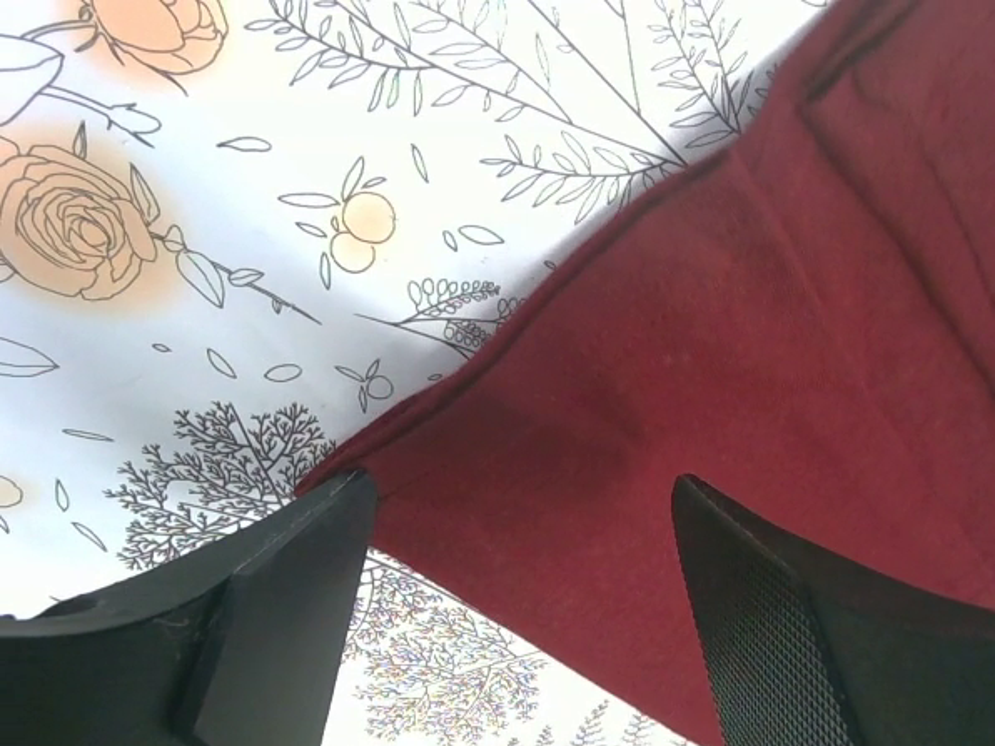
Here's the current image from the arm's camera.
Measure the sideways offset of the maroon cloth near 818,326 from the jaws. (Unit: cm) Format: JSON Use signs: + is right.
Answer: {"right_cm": 7.1}
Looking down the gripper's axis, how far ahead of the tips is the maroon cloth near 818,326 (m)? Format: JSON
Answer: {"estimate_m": 0.031}
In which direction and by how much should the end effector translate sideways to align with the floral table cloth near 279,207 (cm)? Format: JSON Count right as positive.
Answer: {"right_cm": -4.3}
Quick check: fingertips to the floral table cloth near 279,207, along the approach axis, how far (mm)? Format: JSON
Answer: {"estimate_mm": 23}
